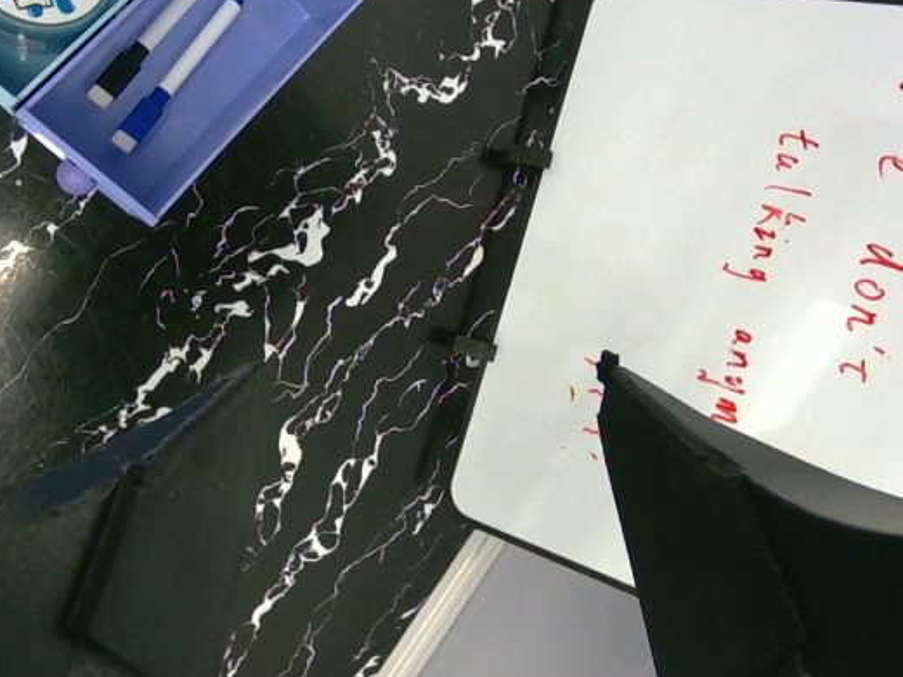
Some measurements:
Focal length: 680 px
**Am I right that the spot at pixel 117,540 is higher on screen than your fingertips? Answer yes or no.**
no

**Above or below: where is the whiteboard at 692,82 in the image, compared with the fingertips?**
above

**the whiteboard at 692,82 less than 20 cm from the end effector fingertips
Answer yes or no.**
no

